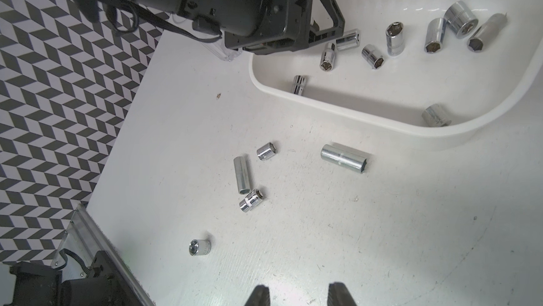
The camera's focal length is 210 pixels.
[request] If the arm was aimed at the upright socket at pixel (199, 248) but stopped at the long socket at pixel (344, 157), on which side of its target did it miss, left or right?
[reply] right
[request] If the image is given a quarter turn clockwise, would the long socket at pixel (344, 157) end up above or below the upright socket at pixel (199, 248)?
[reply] below
